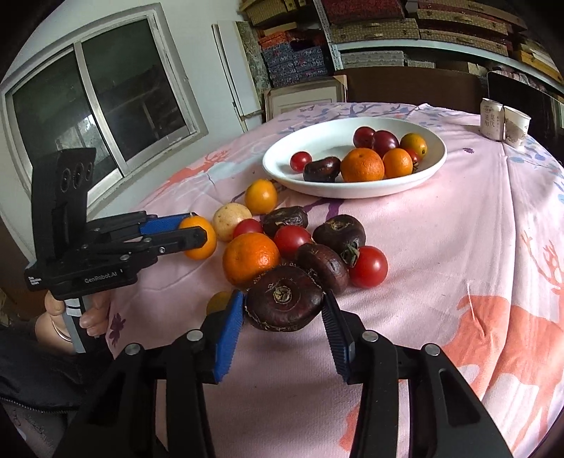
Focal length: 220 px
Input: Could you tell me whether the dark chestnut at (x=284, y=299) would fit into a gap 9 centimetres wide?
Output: yes
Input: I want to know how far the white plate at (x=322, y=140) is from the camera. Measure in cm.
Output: 35.0 centimetres
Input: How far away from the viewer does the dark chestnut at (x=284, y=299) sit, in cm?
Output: 11.5 centimetres
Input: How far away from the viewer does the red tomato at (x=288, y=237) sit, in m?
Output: 0.169 metres
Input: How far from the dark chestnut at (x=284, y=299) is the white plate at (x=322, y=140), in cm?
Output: 32.1 centimetres
